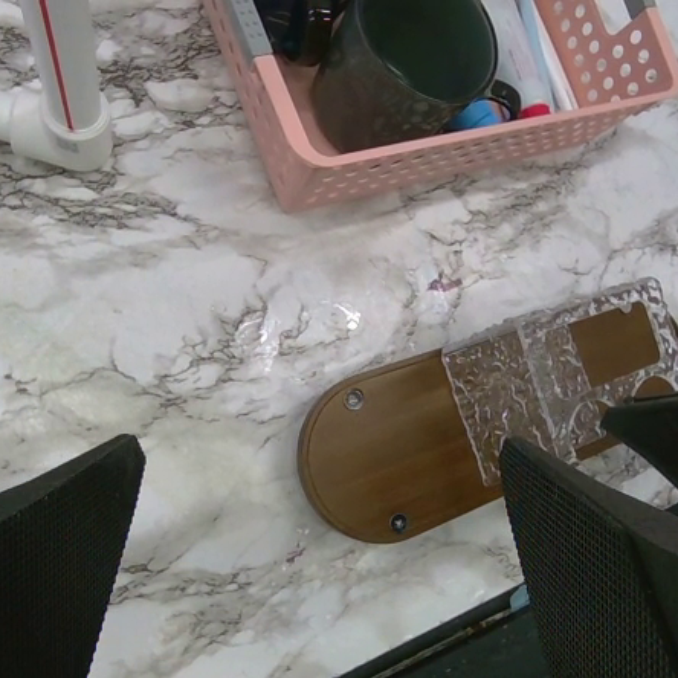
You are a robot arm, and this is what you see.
1. Measure the gap from the fingertips to the pink basket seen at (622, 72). Answer in a sentence.
I estimate 42.9 centimeters.
